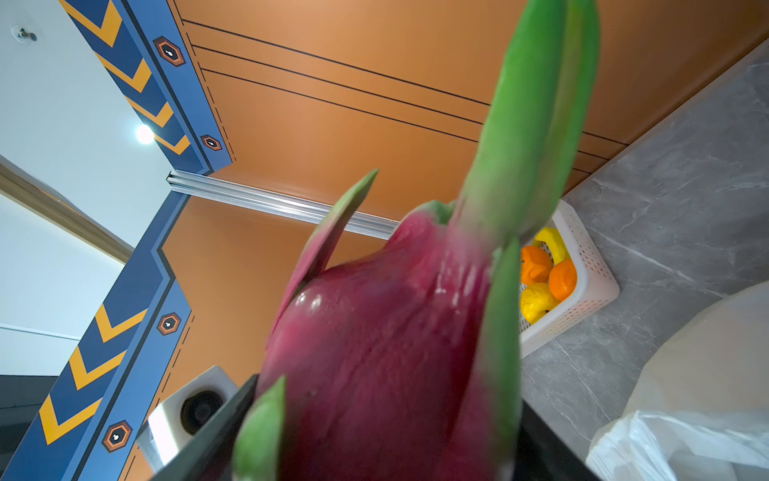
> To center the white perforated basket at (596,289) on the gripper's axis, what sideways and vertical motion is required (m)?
It's 0.315 m right and 0.149 m down in the gripper's frame.
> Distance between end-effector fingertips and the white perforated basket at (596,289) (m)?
Looks like 0.422 m.
